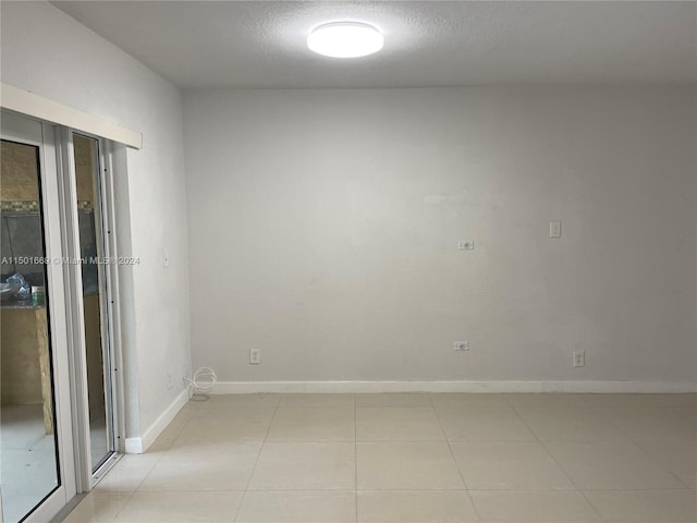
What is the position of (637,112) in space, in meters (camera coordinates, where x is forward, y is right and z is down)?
(4.03, 2.13, -1.10)

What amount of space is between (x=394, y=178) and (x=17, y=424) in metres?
2.82

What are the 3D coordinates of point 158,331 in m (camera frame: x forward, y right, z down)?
(3.53, -1.23, 0.45)

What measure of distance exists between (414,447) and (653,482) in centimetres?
126

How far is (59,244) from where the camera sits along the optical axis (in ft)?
8.30

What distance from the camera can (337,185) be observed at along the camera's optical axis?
162 inches

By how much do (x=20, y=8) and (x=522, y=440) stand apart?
3363 mm

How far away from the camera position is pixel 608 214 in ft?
13.5

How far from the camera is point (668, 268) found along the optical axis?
4.13m

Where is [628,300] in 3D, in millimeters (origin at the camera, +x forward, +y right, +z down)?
(4148, 2128, 293)

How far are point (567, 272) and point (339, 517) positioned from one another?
2.60 metres

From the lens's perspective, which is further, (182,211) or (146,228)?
(182,211)

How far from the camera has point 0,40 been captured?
200cm

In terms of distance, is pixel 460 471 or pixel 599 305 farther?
pixel 599 305

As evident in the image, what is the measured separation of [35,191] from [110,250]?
77cm

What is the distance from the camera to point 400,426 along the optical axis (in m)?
3.58

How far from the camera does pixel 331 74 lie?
3.62m

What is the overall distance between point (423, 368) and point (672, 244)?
2.10m

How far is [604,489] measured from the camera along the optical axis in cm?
274

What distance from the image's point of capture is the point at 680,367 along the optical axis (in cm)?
418

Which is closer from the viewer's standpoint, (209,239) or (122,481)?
(122,481)
